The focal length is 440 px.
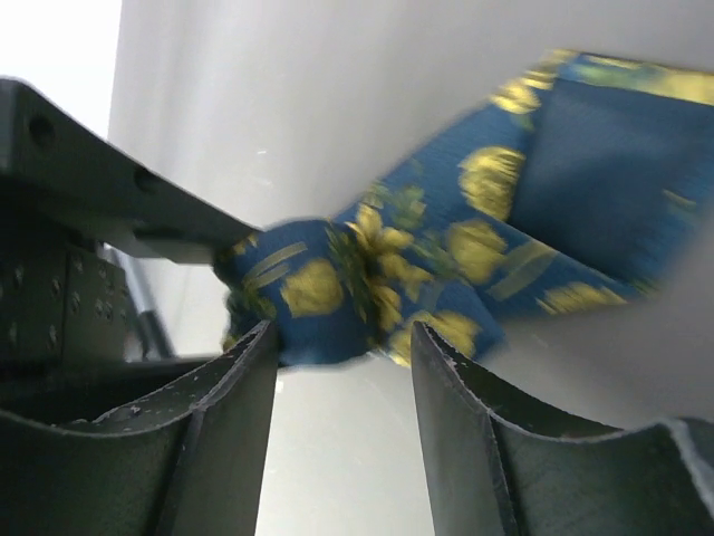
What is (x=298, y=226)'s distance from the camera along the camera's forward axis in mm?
152

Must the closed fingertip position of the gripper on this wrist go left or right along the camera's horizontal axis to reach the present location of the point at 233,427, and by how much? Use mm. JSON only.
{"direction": "left", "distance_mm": 21}

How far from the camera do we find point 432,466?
0.364 feet

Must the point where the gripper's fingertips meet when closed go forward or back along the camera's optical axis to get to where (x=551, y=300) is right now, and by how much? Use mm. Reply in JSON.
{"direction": "back", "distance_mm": 20}

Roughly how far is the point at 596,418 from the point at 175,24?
42.1 centimetres

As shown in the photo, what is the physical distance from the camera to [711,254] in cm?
10.3

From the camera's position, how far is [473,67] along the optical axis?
15.0cm

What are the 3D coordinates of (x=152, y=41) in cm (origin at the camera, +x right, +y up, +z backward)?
(-20.0, 22.5, -42.3)

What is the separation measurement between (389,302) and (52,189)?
0.361 feet

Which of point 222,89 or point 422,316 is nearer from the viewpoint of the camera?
point 422,316

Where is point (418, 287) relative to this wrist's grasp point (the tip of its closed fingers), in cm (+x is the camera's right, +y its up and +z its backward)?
(2.6, 1.4, -0.9)

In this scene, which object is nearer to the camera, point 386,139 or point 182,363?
point 182,363

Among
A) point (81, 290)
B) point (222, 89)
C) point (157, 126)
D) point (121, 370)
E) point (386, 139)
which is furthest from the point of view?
point (157, 126)

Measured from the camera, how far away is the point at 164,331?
417mm

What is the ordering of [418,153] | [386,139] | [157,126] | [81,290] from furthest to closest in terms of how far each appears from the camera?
[157,126]
[386,139]
[418,153]
[81,290]

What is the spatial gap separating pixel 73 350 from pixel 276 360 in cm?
6.1

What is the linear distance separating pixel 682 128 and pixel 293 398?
20.9 centimetres

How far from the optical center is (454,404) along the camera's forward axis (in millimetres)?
87

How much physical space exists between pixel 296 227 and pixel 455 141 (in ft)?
0.200

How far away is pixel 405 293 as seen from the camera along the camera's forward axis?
16.2 cm

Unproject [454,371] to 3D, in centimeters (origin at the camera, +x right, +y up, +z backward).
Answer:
(2.2, -2.3, -9.9)

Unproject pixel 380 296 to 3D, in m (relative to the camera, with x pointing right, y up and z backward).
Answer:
(0.009, -0.009, -0.169)

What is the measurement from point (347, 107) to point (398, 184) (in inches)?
2.37

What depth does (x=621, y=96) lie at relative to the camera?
0.373 feet

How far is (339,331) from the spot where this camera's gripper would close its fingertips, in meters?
0.003

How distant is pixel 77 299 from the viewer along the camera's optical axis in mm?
132
